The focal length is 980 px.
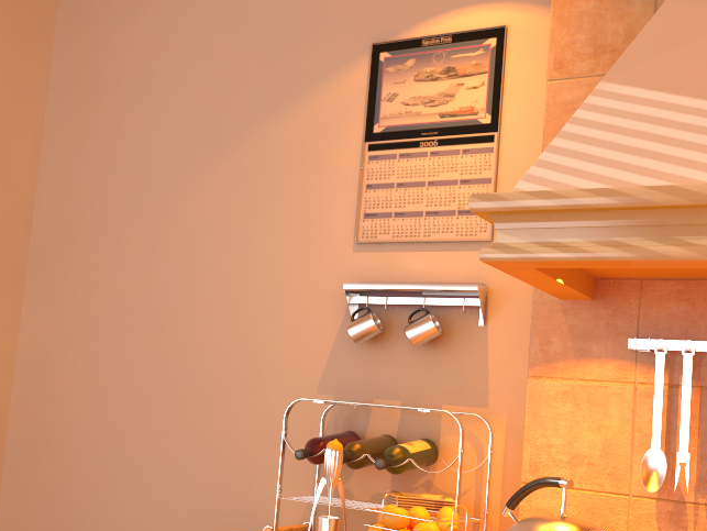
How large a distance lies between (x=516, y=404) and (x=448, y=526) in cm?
52

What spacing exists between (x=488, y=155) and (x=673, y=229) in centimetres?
97

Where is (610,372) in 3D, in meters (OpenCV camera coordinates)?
(0.60, 0.25, 2.30)

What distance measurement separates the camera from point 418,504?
2.36 m

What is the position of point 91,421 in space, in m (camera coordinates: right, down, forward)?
(-0.88, 0.53, 3.23)

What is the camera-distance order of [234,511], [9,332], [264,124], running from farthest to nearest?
[9,332], [264,124], [234,511]

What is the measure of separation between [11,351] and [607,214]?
2.36 m

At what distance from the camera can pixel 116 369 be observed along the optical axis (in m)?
3.21

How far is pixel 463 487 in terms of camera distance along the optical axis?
8.44ft

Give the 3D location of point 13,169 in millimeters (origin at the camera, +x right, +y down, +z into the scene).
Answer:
(-1217, -343, 3450)

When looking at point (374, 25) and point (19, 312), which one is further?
point (19, 312)

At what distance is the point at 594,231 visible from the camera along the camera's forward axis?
1.85m

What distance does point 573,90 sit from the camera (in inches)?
97.0

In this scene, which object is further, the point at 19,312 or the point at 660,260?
the point at 19,312

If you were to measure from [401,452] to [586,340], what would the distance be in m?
0.53

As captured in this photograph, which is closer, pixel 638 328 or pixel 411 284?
pixel 638 328

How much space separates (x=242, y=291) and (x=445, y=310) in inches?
27.0

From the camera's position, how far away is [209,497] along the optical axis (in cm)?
295

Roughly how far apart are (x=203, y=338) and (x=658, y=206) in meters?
1.68

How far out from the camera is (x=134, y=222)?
10.8ft

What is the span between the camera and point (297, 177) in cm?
300

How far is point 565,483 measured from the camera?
1.87 meters

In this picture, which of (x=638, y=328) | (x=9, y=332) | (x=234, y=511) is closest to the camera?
(x=638, y=328)
